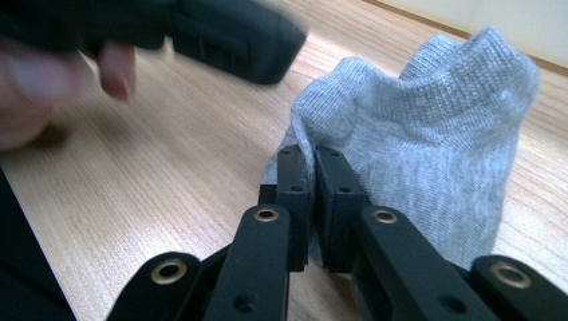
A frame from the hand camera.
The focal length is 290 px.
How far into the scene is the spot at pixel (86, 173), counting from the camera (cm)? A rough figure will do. 14
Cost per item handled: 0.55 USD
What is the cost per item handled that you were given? 0.55 USD
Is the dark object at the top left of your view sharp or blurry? Blurry, out of focus
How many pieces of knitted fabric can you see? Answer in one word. One
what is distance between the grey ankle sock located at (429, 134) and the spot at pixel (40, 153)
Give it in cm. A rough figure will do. 18
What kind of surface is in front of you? It is a light wood-grain surface.
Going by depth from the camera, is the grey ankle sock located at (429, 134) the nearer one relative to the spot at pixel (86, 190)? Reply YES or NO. YES.
